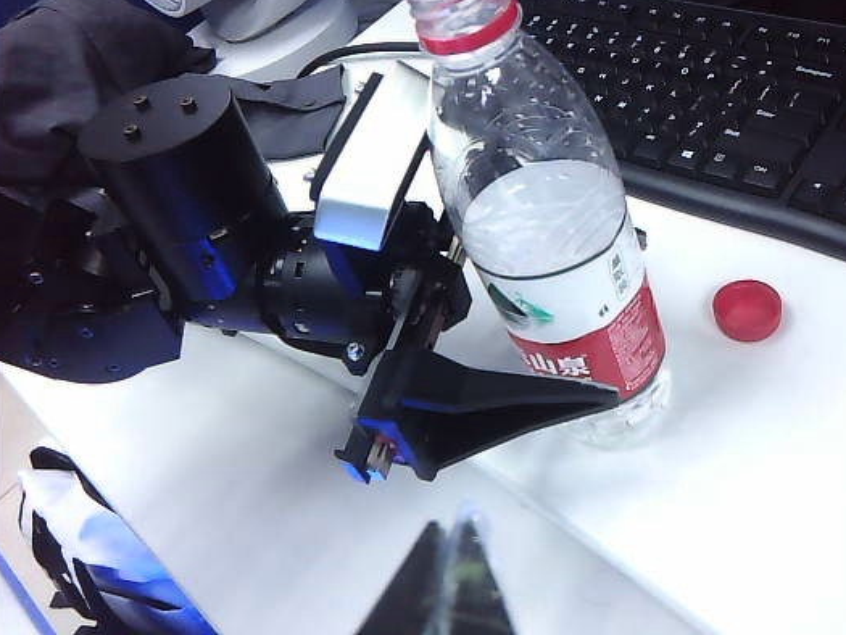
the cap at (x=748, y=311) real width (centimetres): 3.3
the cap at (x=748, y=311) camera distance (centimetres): 36.4
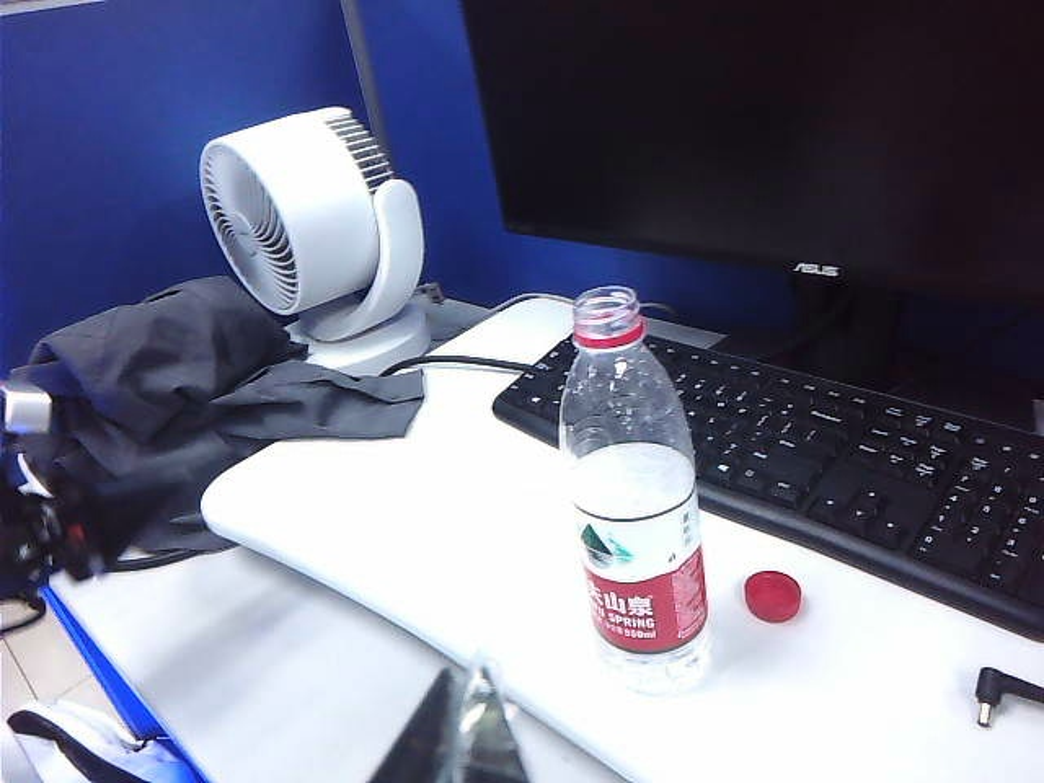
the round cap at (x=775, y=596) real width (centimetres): 3.2
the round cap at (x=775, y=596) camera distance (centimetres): 44.3
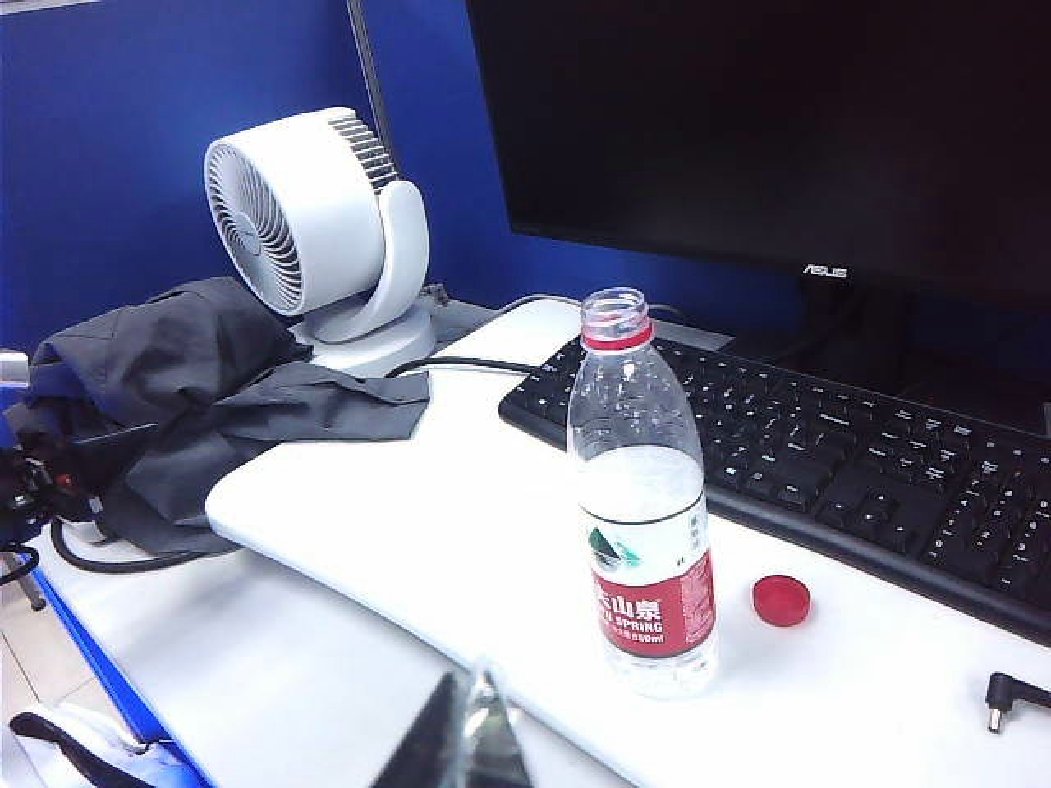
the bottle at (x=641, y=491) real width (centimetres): 5.9
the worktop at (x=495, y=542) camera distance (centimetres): 53.7
